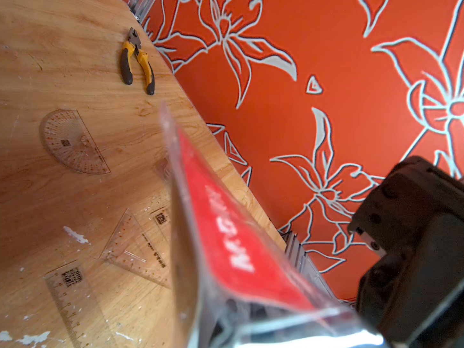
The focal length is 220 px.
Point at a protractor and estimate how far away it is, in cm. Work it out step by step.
Position in the image: (68, 142)
Edge pixels: (51, 112), (86, 173)
Span in the image = sqrt((86 - 51)^2 + (173 - 112)^2) = 70 px
Real span ≈ 8.6 cm
Distance = focal length * real span / span in the image = 220 * 8.6 / 70 = 27.0 cm
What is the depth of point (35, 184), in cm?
23.1
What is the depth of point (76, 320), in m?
0.209
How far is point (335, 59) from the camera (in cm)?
47.5
